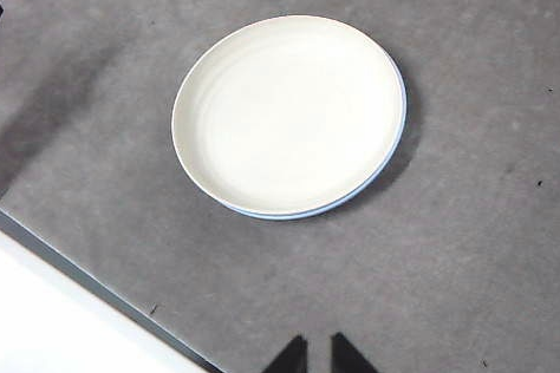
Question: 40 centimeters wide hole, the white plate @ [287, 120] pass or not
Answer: yes

